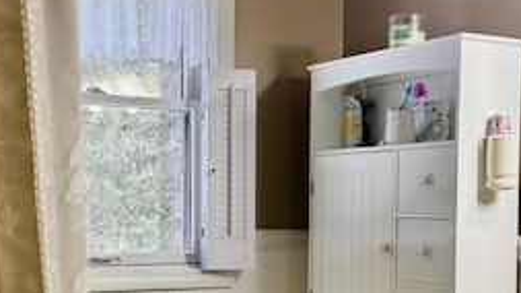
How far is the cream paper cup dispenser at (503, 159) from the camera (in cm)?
238.7
